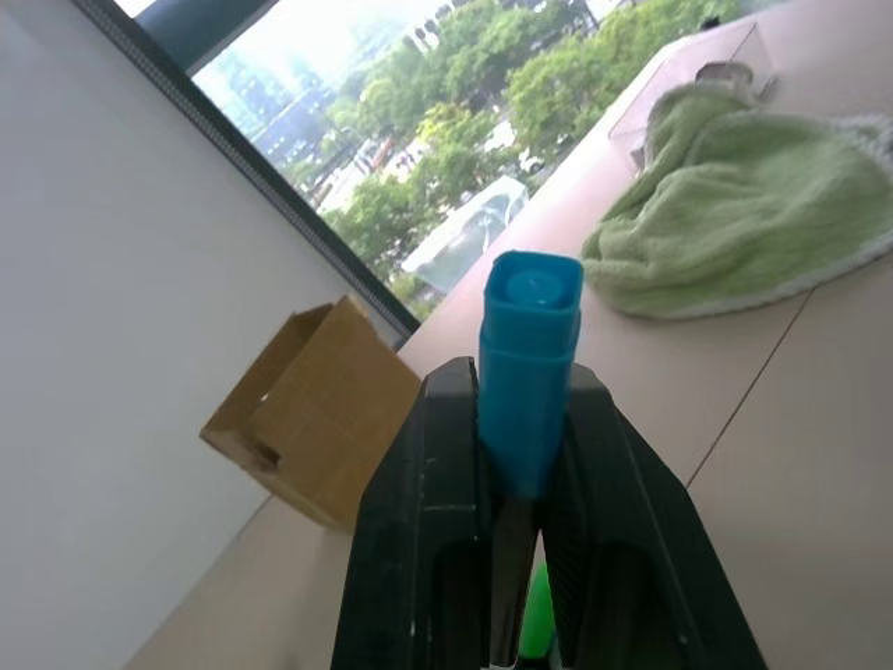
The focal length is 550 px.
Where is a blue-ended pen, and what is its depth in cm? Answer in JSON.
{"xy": [530, 351], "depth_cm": 6.3}
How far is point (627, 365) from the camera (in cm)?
36.6
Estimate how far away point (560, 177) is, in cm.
67.6
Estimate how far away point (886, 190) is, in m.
0.308
